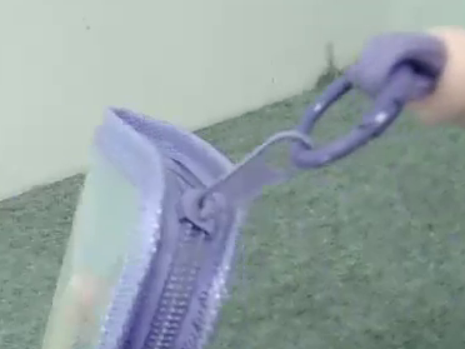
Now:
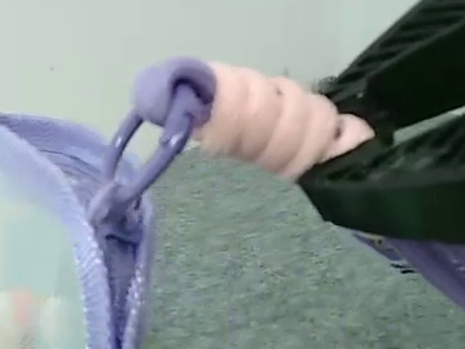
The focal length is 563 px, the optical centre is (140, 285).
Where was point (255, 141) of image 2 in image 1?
moved
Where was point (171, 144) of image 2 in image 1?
moved
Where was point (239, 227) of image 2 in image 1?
[267, 210]
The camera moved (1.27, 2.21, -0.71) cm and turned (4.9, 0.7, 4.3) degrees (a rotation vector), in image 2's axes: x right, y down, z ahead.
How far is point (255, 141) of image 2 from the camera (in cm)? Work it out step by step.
Same point in image 1: it moved, so can't triangulate
Depth ≈ 10.2 cm
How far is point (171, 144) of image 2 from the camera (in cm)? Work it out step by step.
Same point in image 1: it moved, so can't triangulate
Depth ≈ 9.8 cm
